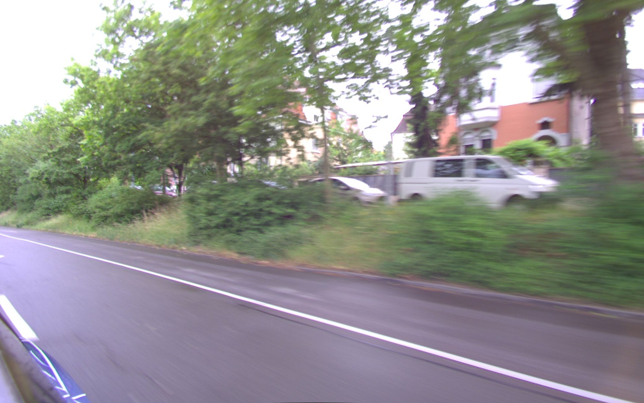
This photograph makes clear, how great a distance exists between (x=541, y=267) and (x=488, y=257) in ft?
2.71

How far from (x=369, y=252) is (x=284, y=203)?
163 inches

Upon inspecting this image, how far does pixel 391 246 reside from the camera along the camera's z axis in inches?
317

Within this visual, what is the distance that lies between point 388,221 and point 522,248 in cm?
357

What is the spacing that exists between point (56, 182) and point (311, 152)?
23.4 meters

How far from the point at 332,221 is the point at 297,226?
116cm

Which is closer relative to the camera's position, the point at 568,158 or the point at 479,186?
the point at 479,186

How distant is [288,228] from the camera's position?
10064mm

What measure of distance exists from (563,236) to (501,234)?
4.19ft

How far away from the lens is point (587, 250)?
5235 millimetres

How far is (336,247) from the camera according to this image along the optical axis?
903cm

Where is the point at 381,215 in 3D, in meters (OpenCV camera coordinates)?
(1.83, 0.42, 9.56)

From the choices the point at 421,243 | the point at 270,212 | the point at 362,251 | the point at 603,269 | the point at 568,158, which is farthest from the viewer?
the point at 568,158

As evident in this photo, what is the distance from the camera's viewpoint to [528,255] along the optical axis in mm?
6491

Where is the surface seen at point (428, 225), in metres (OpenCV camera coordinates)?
(2.60, 0.56, 7.80)

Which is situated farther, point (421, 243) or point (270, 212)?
point (270, 212)

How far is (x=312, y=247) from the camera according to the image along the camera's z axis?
9.50m

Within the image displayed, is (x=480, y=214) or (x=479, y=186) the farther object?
(x=479, y=186)

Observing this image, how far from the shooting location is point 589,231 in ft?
16.9

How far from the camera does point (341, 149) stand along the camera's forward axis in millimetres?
36395

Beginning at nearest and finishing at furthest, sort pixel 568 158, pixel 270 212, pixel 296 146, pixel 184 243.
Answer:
pixel 270 212
pixel 184 243
pixel 296 146
pixel 568 158

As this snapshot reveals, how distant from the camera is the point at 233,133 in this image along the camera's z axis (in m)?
11.7

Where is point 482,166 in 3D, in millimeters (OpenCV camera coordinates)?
(5406, -1073, 10904)
